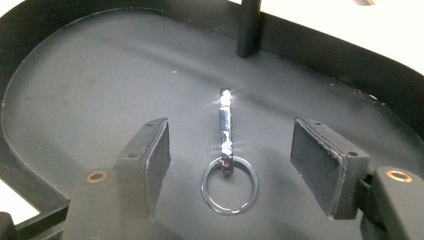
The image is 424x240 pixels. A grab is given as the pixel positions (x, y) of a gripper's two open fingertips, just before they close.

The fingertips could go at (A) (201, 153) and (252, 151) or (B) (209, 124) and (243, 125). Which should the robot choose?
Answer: A

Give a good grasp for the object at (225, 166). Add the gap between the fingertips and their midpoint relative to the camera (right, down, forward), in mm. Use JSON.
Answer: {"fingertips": [[201, 152], [252, 151]], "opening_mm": 29, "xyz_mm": [9, 19, 126]}

